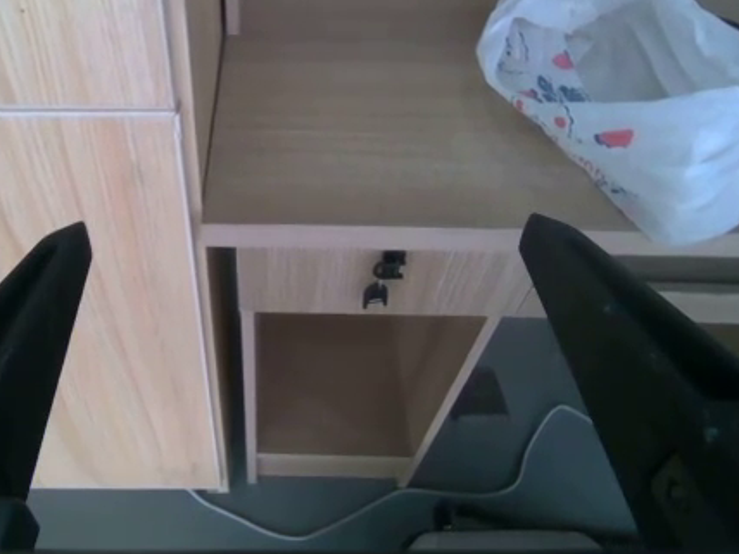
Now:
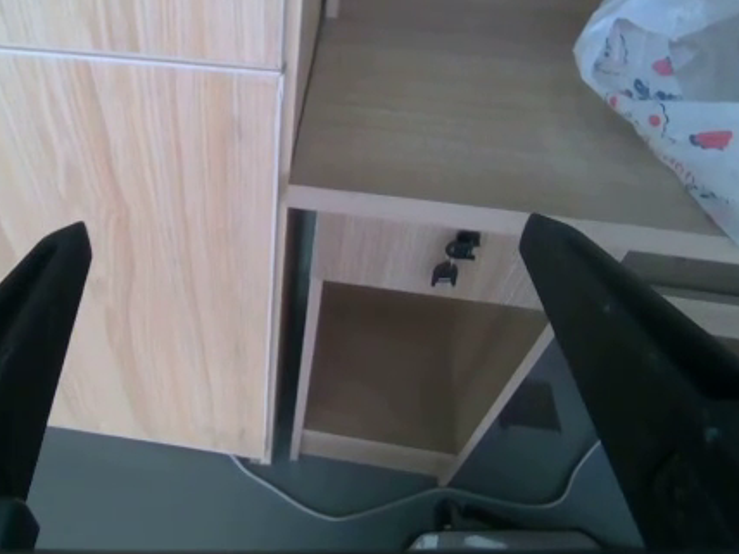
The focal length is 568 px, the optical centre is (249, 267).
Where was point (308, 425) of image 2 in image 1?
[261, 449]
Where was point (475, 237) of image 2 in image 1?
[401, 256]
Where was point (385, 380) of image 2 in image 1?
[334, 390]
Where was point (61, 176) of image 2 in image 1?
out of view
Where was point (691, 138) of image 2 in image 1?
[596, 138]
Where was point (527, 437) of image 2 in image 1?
[477, 426]
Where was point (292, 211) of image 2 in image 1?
[210, 250]
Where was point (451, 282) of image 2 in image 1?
[382, 301]
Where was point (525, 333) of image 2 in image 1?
[463, 337]
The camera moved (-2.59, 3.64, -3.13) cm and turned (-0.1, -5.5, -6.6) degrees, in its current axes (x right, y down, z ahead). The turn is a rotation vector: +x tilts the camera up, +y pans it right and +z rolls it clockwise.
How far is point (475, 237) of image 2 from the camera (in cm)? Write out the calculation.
In image 1: (401, 256)
Lens distortion: small
Without the rotation = (401, 256) rotated by (0.1, 5.5, 6.6) degrees = (461, 276)
Shift in y = 276 − 237 = 39 px
Pixels from centre = 276 − 267 = 9 px
Depth = (focal length × move down − pixels from centre × move ahead) ÷ shift = (568 × 3.64 − 9 × (-3.13)) ÷ 39 = (2067.52 − (-28.17)) ÷ 39 = 2095.69 ÷ 39 = 53.7 cm
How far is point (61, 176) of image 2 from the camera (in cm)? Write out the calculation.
In image 1: out of view, so can't triangulate
Depth ≈ 56.6 cm
